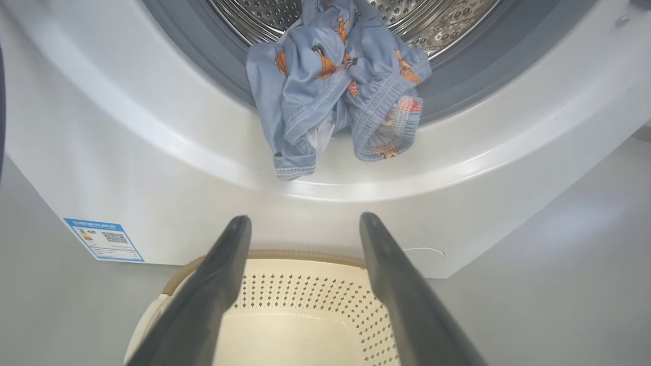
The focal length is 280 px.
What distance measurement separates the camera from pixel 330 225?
1.116 feet

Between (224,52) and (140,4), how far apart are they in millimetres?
58

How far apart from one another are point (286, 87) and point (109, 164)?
17.9cm

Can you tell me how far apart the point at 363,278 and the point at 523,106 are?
260 mm

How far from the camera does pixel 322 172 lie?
11.38 inches

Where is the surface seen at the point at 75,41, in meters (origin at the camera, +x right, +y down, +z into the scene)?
(-0.172, -0.097, 0.171)

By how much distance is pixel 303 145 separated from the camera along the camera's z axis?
0.20m

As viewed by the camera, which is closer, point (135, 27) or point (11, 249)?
point (135, 27)

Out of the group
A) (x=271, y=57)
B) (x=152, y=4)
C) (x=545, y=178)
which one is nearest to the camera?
(x=152, y=4)

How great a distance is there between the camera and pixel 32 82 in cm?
17.3

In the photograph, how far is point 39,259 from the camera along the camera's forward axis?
1.173ft

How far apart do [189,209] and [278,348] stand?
0.766 feet

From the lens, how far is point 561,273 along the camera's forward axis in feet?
1.94

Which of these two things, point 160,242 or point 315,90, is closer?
point 315,90

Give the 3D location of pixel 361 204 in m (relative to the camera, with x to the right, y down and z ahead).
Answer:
(0.039, 0.024, 0.311)

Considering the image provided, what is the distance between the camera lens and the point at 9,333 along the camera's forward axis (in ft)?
1.04

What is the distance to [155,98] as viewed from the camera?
211mm

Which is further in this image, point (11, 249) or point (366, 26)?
point (11, 249)

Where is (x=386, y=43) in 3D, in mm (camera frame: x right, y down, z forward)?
(52, -120, 234)

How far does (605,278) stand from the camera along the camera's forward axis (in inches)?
24.04

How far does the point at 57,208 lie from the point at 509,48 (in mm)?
449

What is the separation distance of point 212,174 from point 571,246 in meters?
0.80

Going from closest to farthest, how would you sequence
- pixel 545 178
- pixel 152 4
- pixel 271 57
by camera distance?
pixel 152 4 → pixel 271 57 → pixel 545 178
